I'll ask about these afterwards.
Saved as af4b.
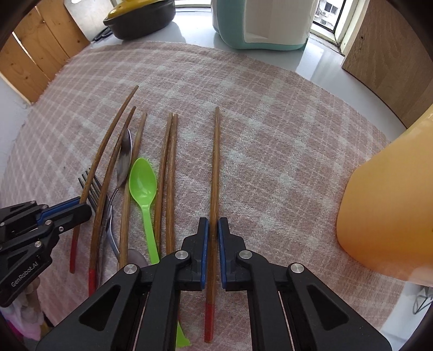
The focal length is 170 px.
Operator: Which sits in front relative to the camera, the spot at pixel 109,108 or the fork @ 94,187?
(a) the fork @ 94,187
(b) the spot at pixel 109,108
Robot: (a)
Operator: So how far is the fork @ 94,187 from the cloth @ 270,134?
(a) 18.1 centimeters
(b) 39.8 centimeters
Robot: (a)
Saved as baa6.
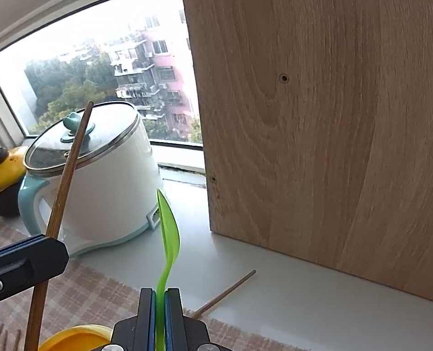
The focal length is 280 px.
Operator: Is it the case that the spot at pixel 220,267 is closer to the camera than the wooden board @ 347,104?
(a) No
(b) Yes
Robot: (a)
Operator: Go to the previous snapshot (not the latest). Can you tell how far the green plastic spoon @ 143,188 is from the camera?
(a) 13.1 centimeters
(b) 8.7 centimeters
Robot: (a)
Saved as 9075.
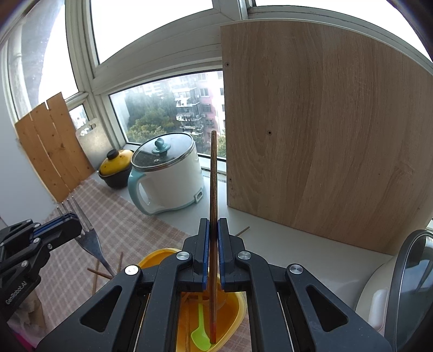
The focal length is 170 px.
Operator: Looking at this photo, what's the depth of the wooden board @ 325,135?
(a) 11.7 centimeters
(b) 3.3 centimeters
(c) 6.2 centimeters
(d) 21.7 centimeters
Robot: (d)
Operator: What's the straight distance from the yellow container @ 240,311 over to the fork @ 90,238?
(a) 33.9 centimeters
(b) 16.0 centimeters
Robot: (b)
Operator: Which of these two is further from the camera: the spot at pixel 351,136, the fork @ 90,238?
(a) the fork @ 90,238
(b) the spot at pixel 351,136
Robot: (b)
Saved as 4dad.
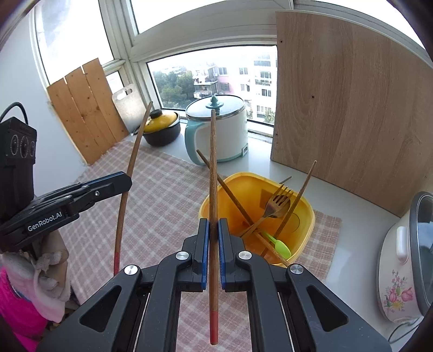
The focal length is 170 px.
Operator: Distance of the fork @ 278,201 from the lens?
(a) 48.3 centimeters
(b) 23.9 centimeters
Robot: (b)
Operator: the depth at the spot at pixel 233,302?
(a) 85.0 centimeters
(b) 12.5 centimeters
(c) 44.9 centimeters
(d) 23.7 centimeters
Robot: (d)
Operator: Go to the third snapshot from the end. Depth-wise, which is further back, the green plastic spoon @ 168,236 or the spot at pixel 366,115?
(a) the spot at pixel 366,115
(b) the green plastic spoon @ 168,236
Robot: (a)
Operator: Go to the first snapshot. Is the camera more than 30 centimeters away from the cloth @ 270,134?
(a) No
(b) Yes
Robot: (a)
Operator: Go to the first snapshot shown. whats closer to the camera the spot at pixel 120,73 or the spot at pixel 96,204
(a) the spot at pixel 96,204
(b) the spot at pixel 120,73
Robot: (a)
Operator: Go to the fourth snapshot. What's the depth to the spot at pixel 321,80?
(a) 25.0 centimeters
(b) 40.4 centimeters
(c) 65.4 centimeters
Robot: (a)
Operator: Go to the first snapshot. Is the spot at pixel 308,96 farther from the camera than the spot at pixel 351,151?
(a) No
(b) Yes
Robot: (b)
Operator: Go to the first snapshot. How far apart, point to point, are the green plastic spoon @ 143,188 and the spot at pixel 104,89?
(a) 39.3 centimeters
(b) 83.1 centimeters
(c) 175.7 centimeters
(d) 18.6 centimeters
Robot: (d)
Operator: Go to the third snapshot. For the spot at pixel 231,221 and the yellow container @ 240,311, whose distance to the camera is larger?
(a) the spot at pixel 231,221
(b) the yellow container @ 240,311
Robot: (a)
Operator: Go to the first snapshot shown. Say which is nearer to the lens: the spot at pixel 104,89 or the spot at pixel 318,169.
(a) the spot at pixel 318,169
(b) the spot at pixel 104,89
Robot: (a)
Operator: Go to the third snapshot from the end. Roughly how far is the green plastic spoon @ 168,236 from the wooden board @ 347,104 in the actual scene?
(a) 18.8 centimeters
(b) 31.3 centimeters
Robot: (a)
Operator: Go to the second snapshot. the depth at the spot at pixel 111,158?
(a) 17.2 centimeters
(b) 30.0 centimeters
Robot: (b)
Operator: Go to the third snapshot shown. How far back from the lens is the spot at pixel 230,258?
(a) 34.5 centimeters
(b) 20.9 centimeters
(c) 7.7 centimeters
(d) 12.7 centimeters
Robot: (c)
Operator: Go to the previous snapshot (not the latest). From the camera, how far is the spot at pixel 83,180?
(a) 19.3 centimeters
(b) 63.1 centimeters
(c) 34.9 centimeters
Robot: (b)
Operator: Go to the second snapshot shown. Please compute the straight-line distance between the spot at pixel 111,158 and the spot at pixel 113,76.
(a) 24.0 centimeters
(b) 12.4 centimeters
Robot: (a)
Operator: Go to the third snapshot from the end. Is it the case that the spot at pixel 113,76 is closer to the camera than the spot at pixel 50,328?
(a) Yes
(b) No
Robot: (b)
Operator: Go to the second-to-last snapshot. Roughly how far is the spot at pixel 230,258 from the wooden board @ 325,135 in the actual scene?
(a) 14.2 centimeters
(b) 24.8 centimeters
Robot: (b)
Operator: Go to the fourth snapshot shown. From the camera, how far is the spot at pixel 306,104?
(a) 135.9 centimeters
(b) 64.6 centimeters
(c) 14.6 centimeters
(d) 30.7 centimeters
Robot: (d)
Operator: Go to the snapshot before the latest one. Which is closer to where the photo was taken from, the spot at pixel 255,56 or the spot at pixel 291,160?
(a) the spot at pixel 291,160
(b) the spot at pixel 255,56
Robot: (b)
